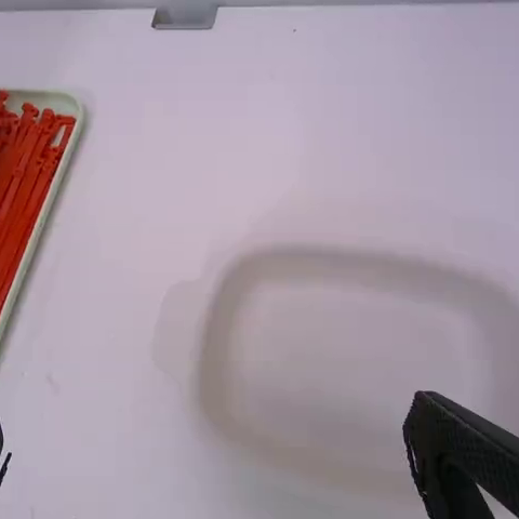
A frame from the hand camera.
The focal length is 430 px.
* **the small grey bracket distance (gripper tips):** 0.44 m
